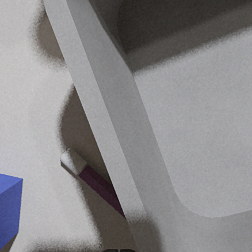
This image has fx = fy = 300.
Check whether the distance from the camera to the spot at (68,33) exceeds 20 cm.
No
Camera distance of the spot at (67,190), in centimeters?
Depth: 18.4 cm.
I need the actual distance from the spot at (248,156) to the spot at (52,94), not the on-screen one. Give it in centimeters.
Straight line: 11.3 cm.
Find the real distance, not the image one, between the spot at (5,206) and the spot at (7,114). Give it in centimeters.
That's roughly 5.4 cm.
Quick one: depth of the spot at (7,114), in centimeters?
18.2 cm.
